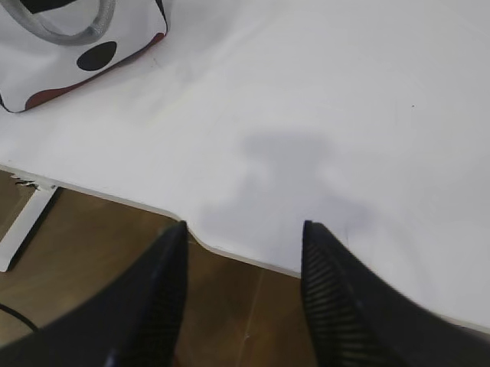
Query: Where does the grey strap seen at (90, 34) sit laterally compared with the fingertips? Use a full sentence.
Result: To be in line with the grey strap seen at (90, 34), the fingertips should slide 150 mm left.
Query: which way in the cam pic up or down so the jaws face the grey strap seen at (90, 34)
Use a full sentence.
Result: Per the wrist feed, pointing the jaws at the grey strap seen at (90, 34) needs a move up.
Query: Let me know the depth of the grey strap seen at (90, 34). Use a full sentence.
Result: From where the picture was taken, the grey strap seen at (90, 34) is about 389 mm away.
